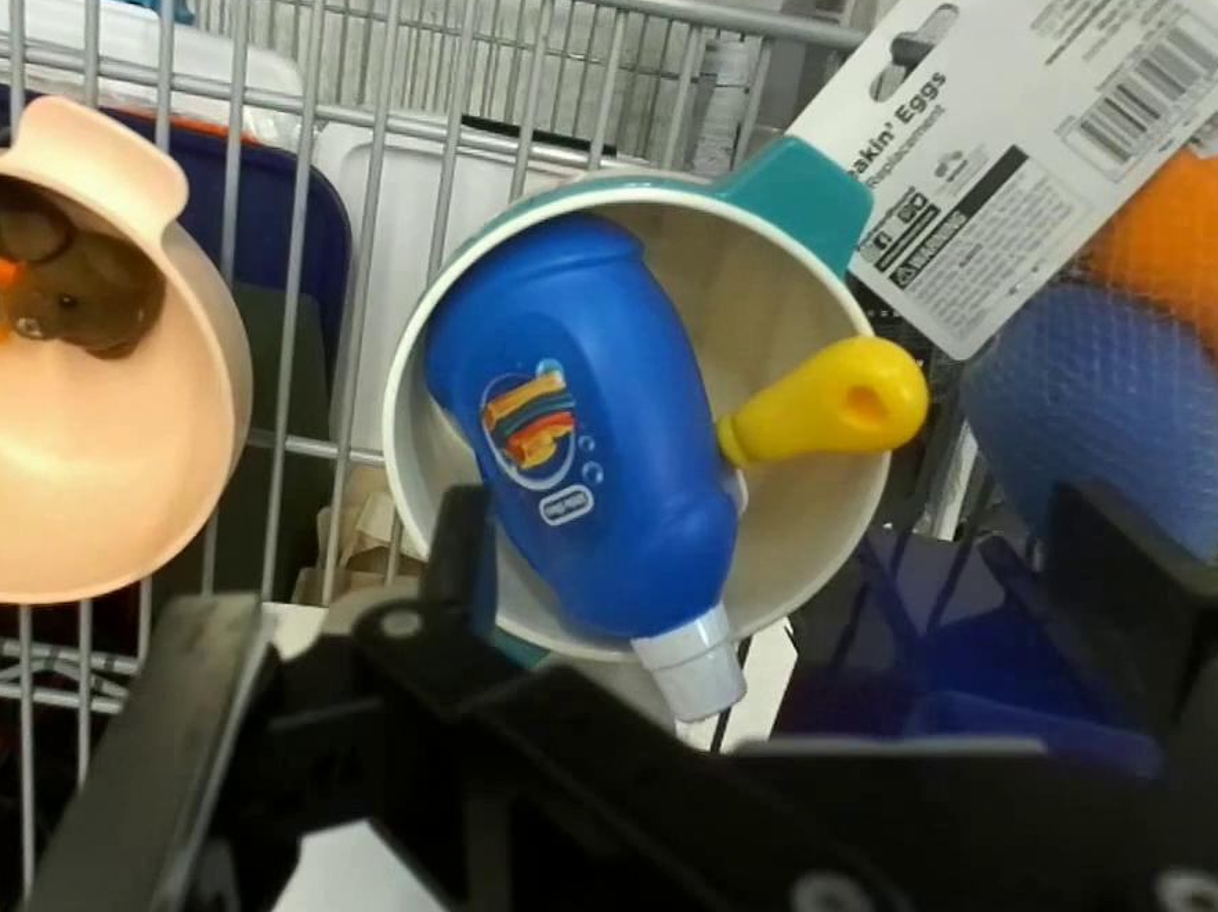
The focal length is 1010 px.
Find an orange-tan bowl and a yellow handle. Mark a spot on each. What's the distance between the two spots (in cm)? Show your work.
Orange-tan bowl: pixel (29, 470), depth ≈ 30.6 cm
Yellow handle: pixel (828, 401), depth ≈ 23.3 cm
Offset in the image plane ≈ 22.5 cm
Depth offset = 30.6 − 23.3 = 7.3 cm
Straight-line distance = √(offset in the image plane² + depth offset²) = √(22.5² + 7.3²) = 23.7 cm
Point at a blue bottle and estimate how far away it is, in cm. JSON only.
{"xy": [596, 430], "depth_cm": 23.9}
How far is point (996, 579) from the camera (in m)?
0.317
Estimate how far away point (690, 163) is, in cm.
83.8
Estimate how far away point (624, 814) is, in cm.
7.9
